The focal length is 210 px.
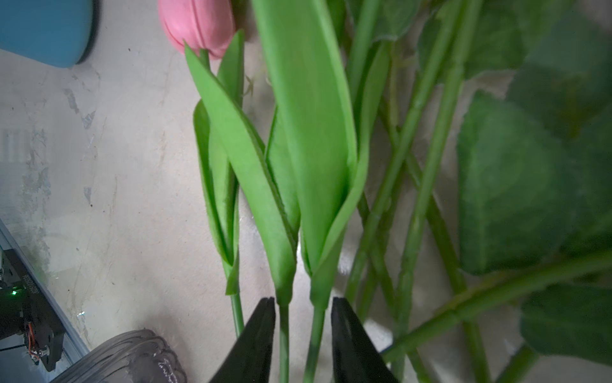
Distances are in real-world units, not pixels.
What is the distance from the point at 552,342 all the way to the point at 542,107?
0.235 feet

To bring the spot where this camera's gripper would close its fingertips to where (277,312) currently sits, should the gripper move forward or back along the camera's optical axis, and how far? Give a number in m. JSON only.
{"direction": "forward", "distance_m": 0.032}

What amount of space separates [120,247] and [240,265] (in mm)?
150

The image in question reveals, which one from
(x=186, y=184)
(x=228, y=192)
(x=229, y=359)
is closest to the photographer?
(x=229, y=359)

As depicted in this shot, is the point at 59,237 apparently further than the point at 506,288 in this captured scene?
Yes

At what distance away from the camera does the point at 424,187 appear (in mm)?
76

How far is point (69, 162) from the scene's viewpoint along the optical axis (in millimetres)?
242

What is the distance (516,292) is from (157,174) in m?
0.216

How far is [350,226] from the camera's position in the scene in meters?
0.109

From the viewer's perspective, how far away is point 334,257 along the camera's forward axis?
0.081m

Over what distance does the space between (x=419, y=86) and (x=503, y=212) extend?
4.7 cm

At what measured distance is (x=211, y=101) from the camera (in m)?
0.088

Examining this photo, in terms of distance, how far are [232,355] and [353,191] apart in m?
0.060

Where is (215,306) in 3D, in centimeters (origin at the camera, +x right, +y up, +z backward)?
(-6.3, -7.9, -15.6)

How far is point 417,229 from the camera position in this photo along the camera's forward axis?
7.7 cm

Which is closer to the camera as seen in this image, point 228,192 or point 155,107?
point 228,192

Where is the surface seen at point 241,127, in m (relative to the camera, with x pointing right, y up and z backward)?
(-0.024, 0.023, -0.086)

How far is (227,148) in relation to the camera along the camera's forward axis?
9.0 centimetres

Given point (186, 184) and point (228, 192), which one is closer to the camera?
point (228, 192)

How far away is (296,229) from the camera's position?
3.59 inches

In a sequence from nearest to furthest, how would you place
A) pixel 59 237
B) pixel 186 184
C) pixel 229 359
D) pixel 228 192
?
pixel 229 359 < pixel 228 192 < pixel 186 184 < pixel 59 237

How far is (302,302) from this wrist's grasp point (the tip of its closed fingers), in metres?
0.031

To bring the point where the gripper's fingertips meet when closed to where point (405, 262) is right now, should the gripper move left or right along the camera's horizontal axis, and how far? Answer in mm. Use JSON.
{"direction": "right", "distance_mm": 38}

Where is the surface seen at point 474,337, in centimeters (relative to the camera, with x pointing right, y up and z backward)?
(6.3, -5.1, -7.9)

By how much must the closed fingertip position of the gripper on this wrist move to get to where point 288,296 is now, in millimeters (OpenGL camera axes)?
(-7, 6, 0)

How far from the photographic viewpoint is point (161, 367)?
0.180 metres

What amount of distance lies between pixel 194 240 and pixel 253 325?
0.106m
